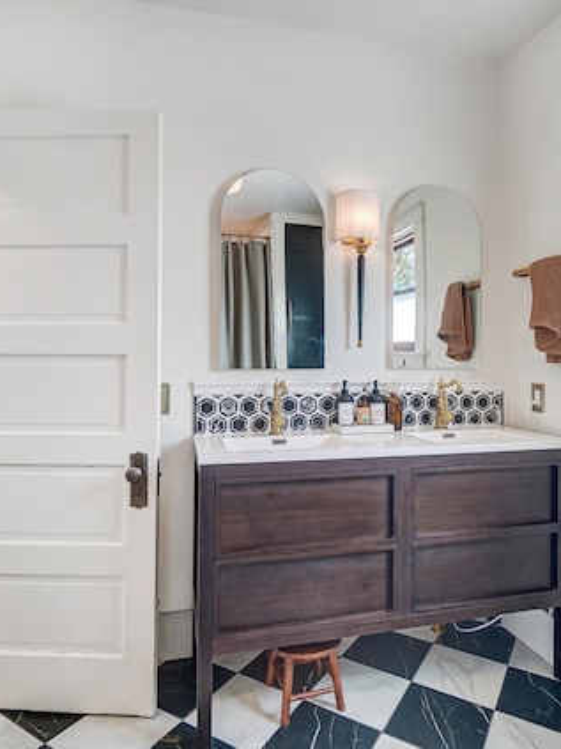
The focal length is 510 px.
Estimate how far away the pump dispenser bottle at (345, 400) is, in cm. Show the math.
Endpoints: (345, 380), (344, 426)
Actual size ≈ 19.6 cm
Size in pixels = √((345 - 344)² + (426 - 380)²) = 46 px
Distance from the camera = focal length × actual size / size in pixels = 510 × 19.6 / 46 = 217.3 cm
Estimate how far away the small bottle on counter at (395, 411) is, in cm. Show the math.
Endpoints: (394, 392), (395, 430)
Actual size ≈ 16.6 cm
Size in pixels = √((395 - 394)² + (430 - 392)²) = 38 px
Distance from the camera = focal length × actual size / size in pixels = 510 × 16.6 / 38 = 222.8 cm
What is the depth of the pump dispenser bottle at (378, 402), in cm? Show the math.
Endpoints: (375, 379), (380, 424)
Actual size ≈ 19.3 cm
Size in pixels = √((380 - 375)² + (424 - 379)²) = 45 px
Distance from the camera = focal length × actual size / size in pixels = 510 × 19.3 / 45 = 218.7 cm
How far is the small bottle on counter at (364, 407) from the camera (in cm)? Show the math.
Endpoints: (362, 393), (363, 425)
Actual size ≈ 13.6 cm
Size in pixels = √((363 - 362)² + (425 - 393)²) = 32 px
Distance from the camera = focal length × actual size / size in pixels = 510 × 13.6 / 32 = 216.8 cm
